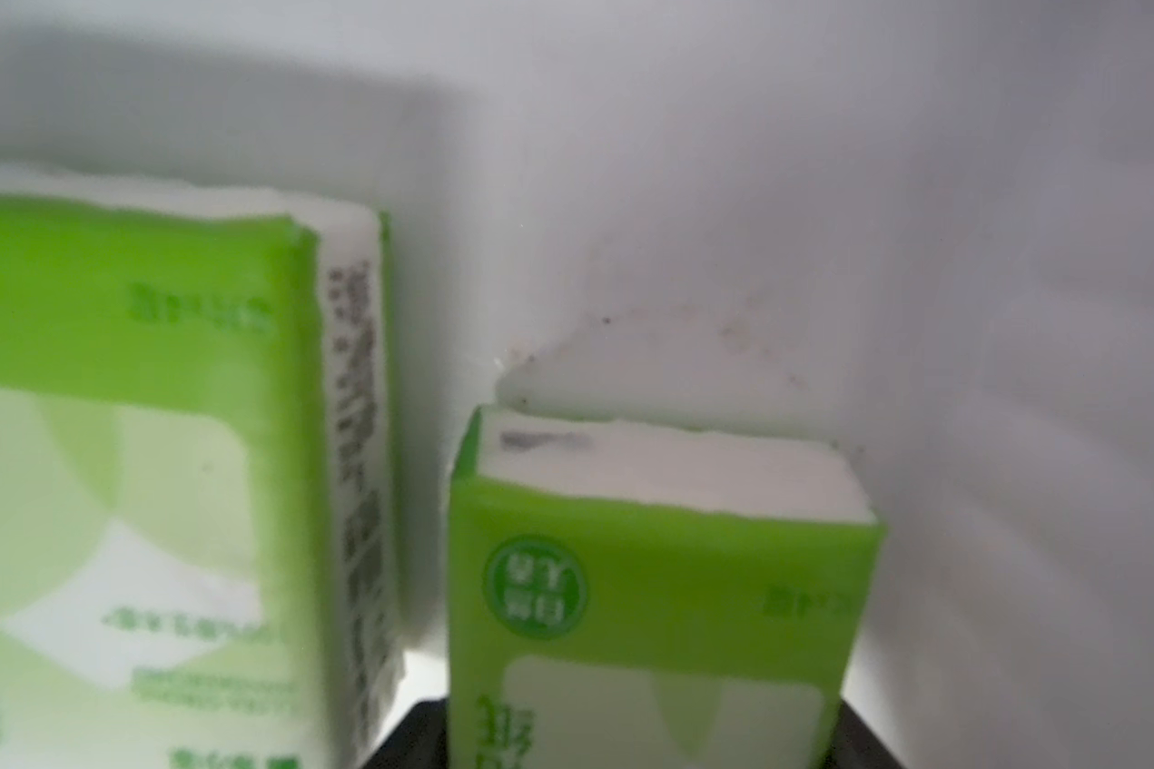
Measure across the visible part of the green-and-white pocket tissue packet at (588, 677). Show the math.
Actual size ≈ 4.8 cm
Endpoints: (451, 664), (840, 703)
Apparent size = sqrt((840 - 451)^2 + (703 - 664)^2) = 391 px
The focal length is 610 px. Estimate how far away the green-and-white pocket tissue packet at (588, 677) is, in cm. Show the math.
Distance = focal length * actual size / apparent size = 610 * 4.8 / 391 = 7.5 cm
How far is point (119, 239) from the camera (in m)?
0.064
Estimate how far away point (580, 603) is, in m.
0.072
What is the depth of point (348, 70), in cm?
7.9
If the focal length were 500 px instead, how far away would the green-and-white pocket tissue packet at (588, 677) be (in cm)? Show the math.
Distance = focal length * actual size / apparent size = 500 * 4.8 / 391 = 6.1 cm
